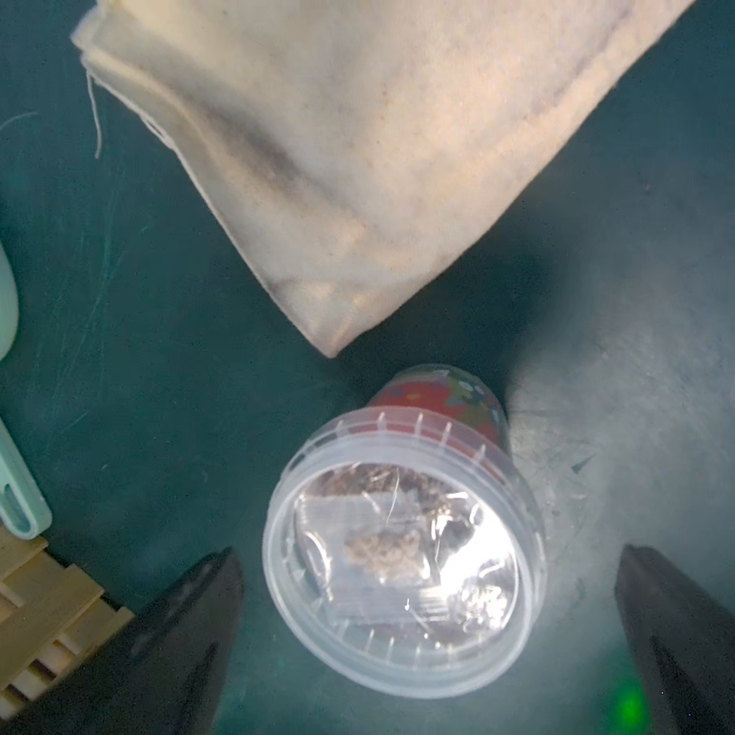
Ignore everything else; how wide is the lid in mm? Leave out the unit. 67
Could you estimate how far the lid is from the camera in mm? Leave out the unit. 102
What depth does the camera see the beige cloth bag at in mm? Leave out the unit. 127
